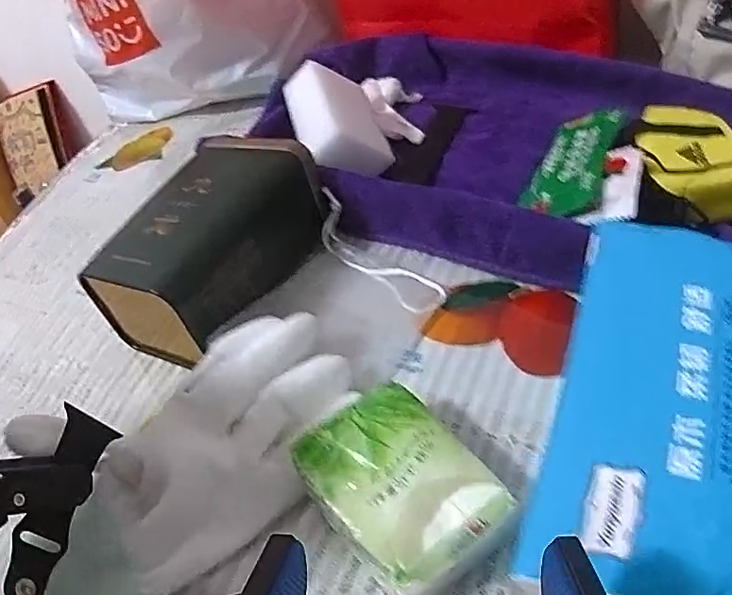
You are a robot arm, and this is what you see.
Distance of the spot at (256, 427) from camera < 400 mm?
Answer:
Yes
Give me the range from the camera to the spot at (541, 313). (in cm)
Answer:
27.1 cm
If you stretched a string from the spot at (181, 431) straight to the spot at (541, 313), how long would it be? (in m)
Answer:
0.174 m
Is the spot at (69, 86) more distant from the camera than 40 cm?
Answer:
Yes
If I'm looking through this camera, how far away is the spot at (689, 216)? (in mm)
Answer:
271 mm
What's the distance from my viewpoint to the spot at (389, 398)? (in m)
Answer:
0.221 m
